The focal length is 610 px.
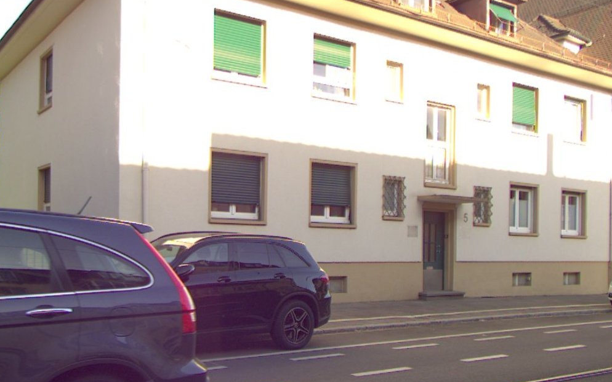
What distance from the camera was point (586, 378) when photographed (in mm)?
7399

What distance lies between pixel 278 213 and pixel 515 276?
936 centimetres

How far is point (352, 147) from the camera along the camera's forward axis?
601 inches

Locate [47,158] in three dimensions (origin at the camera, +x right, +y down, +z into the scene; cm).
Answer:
(-646, -83, 1443)

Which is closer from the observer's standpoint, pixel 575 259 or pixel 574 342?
pixel 574 342

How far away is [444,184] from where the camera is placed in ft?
57.2

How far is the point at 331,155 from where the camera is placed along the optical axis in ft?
48.5

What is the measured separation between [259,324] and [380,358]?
1772mm

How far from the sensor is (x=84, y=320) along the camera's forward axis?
333 cm

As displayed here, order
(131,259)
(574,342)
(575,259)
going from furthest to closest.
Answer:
(575,259) → (574,342) → (131,259)

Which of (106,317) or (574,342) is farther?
(574,342)

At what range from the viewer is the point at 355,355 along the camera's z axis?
8.18 m

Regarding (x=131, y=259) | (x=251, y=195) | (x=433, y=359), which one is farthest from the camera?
(x=251, y=195)

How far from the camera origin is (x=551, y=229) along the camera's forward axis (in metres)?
20.7

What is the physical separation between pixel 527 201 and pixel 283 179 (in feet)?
31.8

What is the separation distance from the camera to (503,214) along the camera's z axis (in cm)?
1910

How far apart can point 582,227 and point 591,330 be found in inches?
421

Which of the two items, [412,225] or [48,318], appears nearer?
[48,318]

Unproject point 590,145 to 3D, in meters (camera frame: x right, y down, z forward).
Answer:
(9.24, -1.39, 22.42)

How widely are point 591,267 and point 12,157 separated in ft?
63.2

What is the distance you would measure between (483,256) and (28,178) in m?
13.1

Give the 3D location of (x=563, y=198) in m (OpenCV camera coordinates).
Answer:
(8.19, 0.29, 21.68)

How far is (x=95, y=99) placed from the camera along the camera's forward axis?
12.0 m
